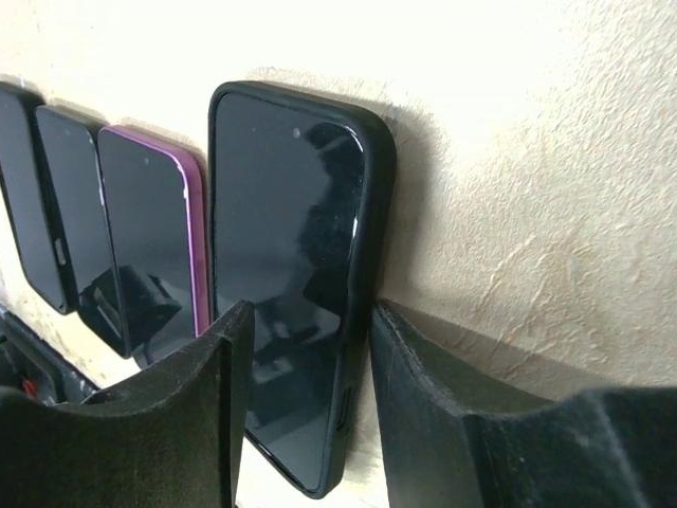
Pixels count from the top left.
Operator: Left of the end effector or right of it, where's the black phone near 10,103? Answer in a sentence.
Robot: It's left for the black phone near 10,103.
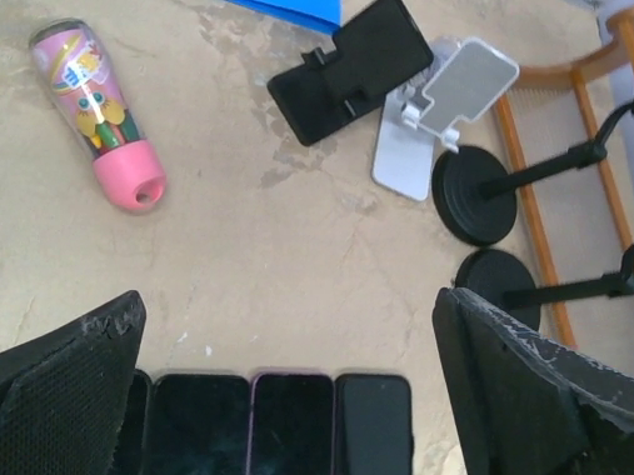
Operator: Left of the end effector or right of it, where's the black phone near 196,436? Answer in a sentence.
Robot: It's left for the black phone near 196,436.
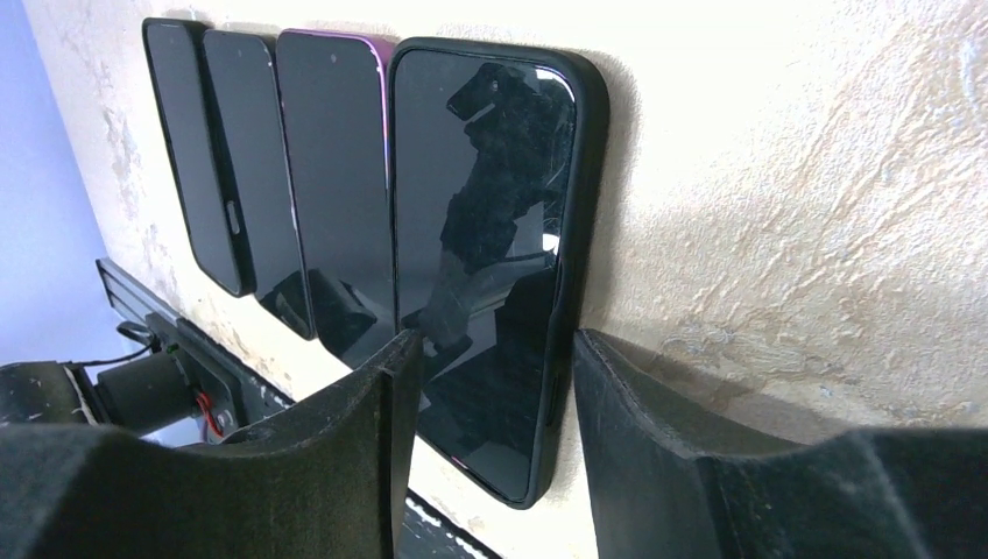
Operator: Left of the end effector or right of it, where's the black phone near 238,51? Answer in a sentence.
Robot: It's left for the black phone near 238,51.
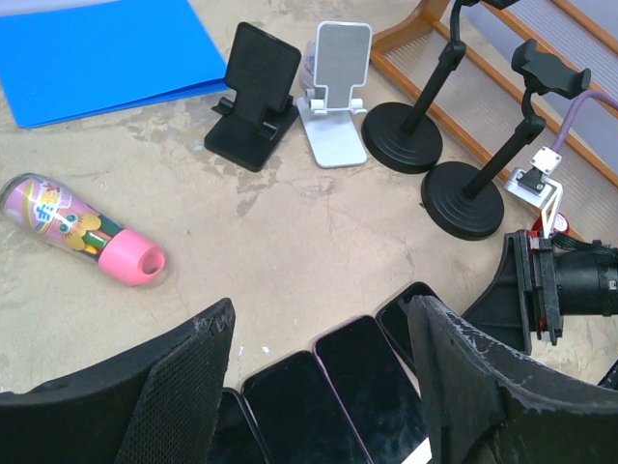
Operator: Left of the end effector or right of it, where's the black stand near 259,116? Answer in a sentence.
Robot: It's left for the black stand near 259,116.
